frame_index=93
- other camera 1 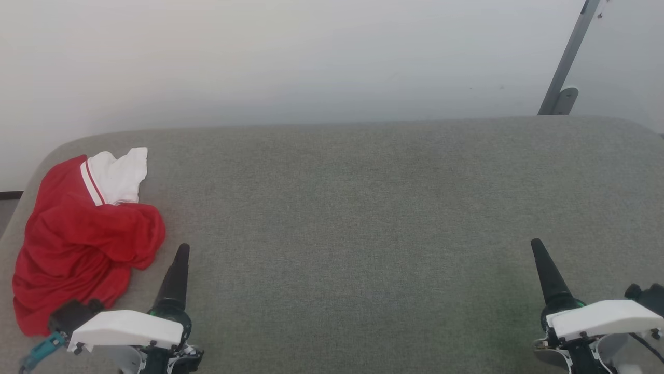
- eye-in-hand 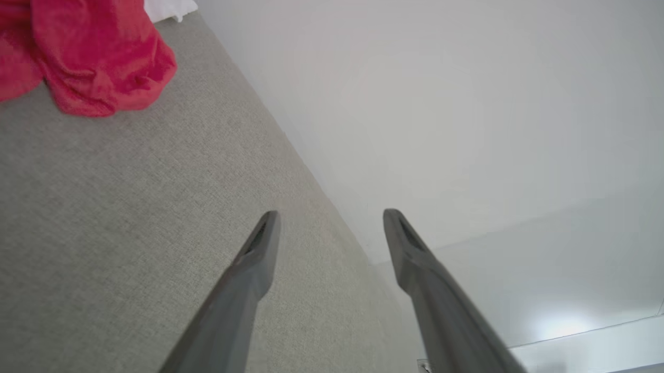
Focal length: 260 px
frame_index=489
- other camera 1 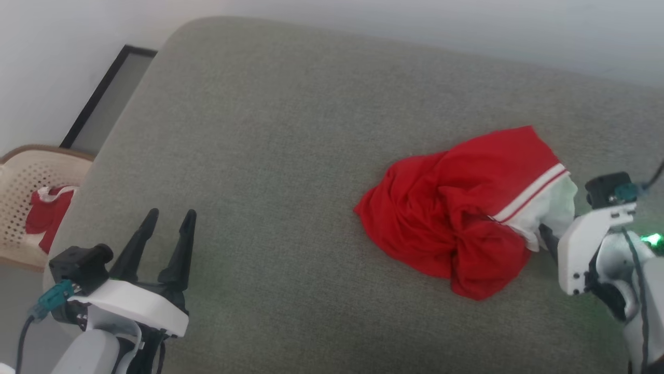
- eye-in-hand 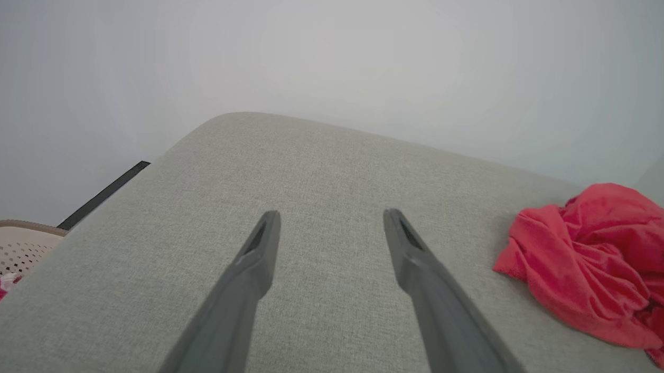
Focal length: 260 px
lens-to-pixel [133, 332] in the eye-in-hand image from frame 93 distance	5.6 in
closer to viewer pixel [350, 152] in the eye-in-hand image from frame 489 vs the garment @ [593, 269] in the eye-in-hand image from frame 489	the garment @ [593, 269] in the eye-in-hand image from frame 489
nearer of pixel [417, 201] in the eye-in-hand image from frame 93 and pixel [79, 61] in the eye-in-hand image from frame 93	pixel [79, 61] in the eye-in-hand image from frame 93
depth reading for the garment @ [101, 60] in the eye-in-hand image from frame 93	5.9 in
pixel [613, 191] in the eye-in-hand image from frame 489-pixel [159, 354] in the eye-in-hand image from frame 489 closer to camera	pixel [159, 354] in the eye-in-hand image from frame 489
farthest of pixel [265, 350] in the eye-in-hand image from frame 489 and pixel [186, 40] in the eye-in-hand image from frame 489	pixel [186, 40] in the eye-in-hand image from frame 489
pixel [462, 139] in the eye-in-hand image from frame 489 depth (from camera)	24.5 in
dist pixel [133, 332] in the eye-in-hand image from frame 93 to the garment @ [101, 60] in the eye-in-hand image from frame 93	6.4 in
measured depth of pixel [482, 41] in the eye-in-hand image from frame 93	18.3 in
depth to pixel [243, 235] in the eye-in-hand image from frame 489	9.7 in
